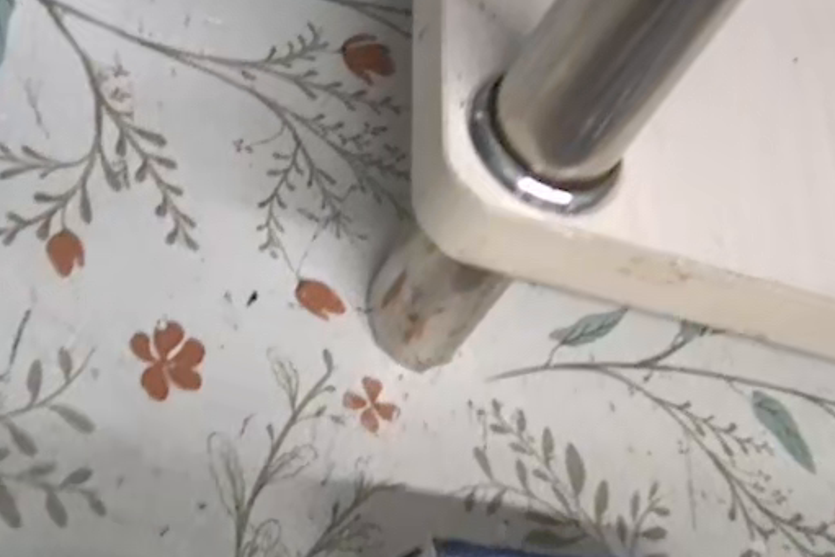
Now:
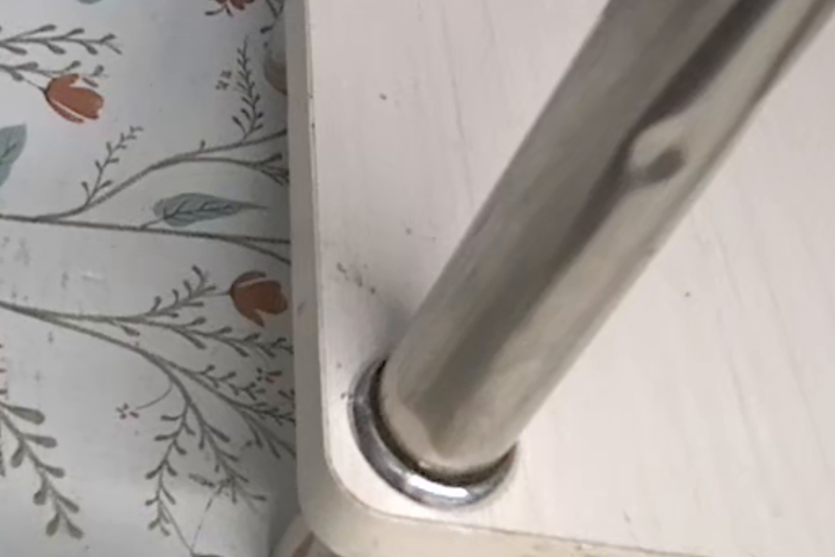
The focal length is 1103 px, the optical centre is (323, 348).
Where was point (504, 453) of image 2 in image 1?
[610, 167]
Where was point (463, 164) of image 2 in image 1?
out of view
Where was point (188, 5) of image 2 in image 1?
out of view
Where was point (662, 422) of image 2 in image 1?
[760, 169]
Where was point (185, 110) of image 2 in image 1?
out of view
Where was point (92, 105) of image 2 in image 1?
out of view
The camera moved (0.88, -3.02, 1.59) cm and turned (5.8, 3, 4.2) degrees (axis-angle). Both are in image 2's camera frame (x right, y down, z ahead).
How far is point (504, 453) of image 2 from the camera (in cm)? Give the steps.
In image 1: (610, 167)
Lens distortion: small, but non-square pixels can throw off triangulation
Depth by eye ≈ 18.4 cm
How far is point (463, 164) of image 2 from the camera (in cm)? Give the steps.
In image 1: out of view, so can't triangulate
Depth by eye ≈ 23.4 cm
